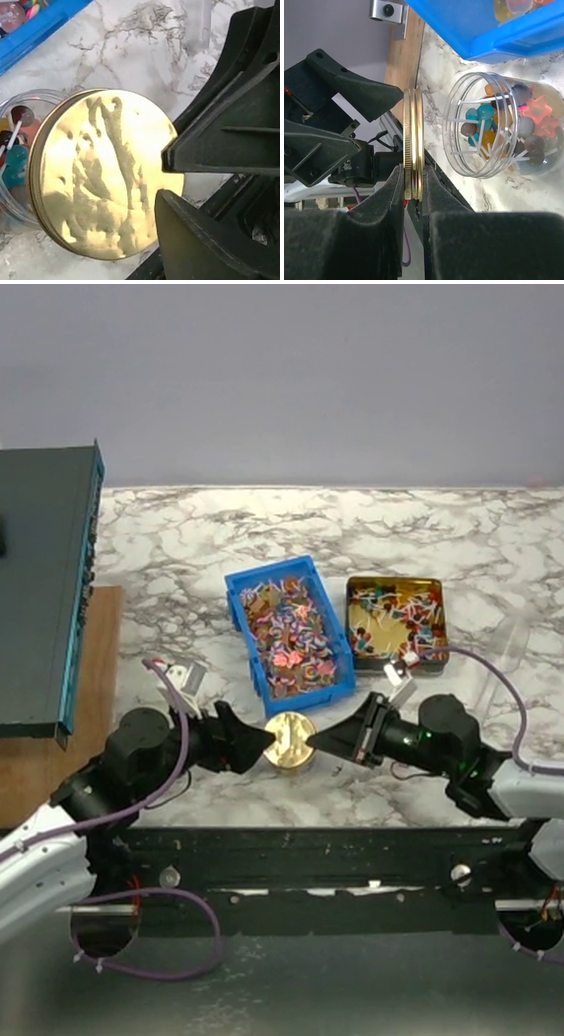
Between the lid located at 101,173 and the surface at 208,162, the greater distance from the camera belongs to the surface at 208,162.
From the look of it, the surface at 30,180 is 168 millimetres from the camera.
The surface at 203,204 appears at a camera distance of 418 millimetres.
The surface at 148,32 lies at roughly 426 millimetres from the camera.
Between the surface at 159,25 and the surface at 53,7, the greater distance from the camera belongs to the surface at 159,25.
The surface at 35,235 has a depth from the camera of 263 millimetres.
